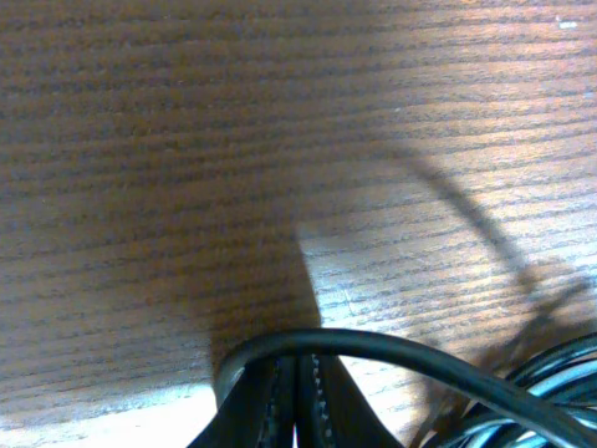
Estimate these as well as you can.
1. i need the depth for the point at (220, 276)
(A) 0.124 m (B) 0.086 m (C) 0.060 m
(B) 0.086 m
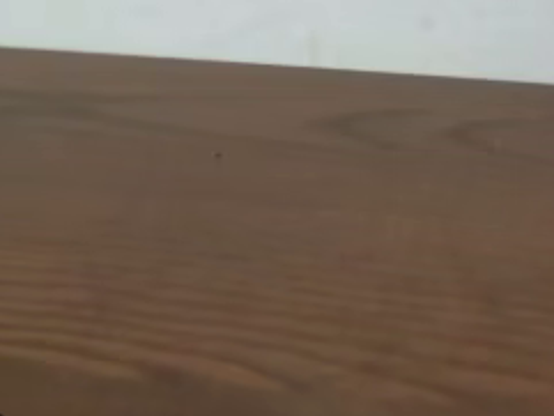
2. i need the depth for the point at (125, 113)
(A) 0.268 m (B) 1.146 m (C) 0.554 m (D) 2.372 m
(C) 0.554 m
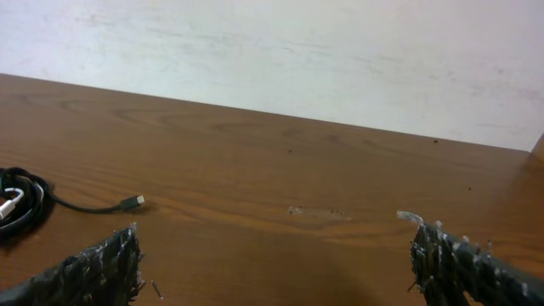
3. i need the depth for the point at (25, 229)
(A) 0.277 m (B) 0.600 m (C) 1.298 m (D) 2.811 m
(A) 0.277 m
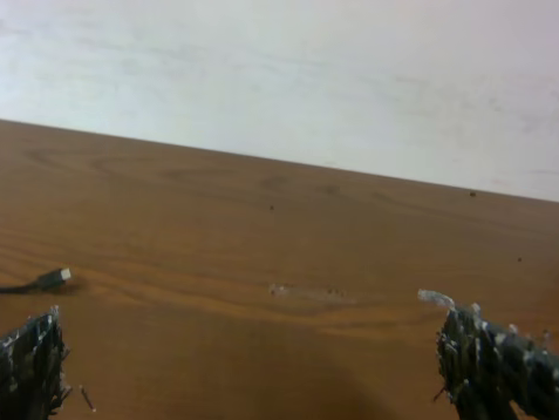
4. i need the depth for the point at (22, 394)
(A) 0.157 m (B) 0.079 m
(B) 0.079 m
